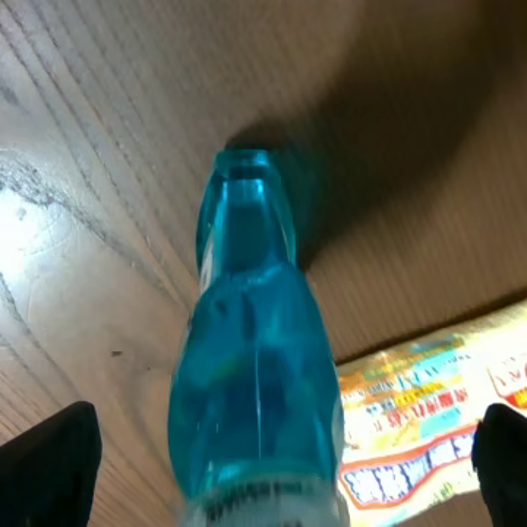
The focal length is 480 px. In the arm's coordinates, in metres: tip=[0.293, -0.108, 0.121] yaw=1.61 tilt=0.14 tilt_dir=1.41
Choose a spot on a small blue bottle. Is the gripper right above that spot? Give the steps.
Small blue bottle: pixel (256, 409)
Spot straight below the gripper: (278, 432)
Error right in the picture ≈ -0.004 m
Error up in the picture ≈ 0.004 m
Picture right, in the arm's axes = (cos(yaw), sin(yaw)) = (cos(1.61), sin(1.61)) = (-0.039, 0.999)
Picture up, in the arm's axes = (-sin(yaw), cos(yaw)) = (-0.999, -0.039)
Move = error right × picture right + error up × picture up = -0.004 × (-0.039, 0.999) + 0.004 × (-0.999, -0.039) = (-0.004, -0.004) m
New position = tip + move = (0.293, -0.108) + (-0.004, -0.004) = (0.289, -0.112) m
Distance to move = √((-0.004)² + (-0.004)²) = 0.006 m
Lined up (within 0.02 m)? 0.006 < 0.02, so yes
